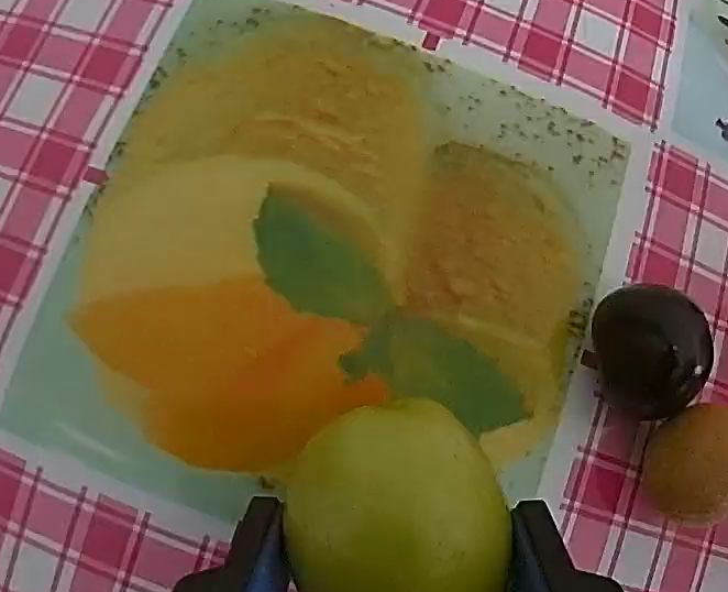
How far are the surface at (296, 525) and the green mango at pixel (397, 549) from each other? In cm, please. 1.8
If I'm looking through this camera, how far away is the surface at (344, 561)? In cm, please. 9.7
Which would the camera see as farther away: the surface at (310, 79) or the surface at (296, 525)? surface at (310, 79)
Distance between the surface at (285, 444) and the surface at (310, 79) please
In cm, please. 8.1
